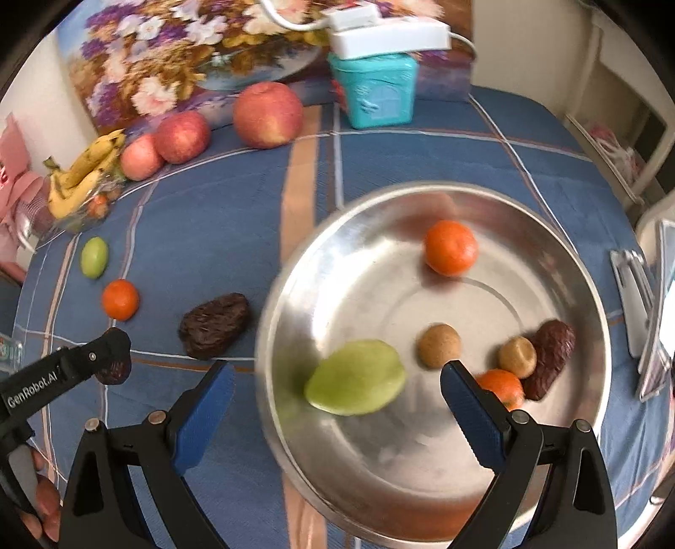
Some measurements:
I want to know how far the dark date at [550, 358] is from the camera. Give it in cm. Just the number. 11.2
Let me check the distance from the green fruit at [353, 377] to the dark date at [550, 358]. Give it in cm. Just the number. 12.1
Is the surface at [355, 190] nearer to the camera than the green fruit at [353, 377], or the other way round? green fruit at [353, 377]
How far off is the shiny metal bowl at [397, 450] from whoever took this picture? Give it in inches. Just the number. 5.0
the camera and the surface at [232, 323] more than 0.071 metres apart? yep
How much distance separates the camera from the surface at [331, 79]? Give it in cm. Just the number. 24.4
